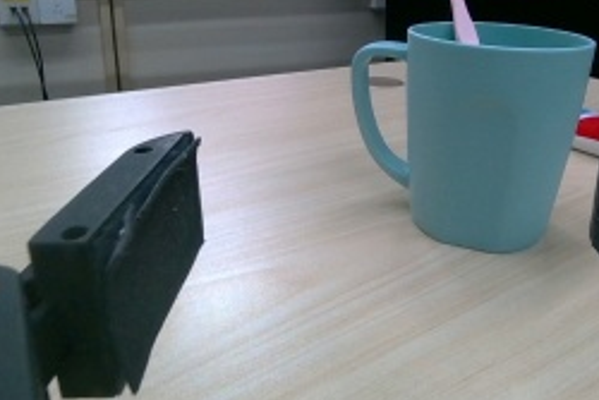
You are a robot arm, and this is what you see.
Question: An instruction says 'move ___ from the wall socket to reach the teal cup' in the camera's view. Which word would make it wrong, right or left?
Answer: Left

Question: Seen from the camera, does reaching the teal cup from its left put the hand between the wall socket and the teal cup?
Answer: Yes

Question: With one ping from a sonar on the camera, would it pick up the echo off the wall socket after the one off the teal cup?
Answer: Yes

